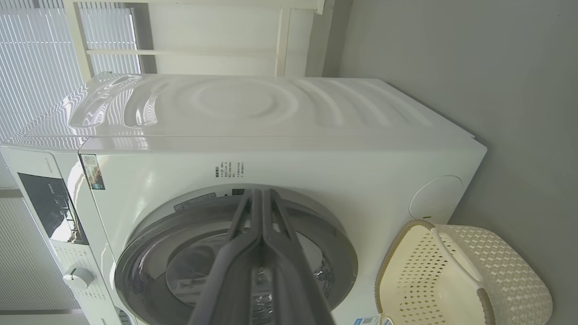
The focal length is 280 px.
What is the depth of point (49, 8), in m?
1.170
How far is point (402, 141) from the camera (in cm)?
48.7
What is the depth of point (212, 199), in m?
0.465
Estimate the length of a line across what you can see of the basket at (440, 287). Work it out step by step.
Physical size ~ 29.6 cm
Edges: (375, 287), (545, 287)
Apparent size = 545 - 375 = 170 px
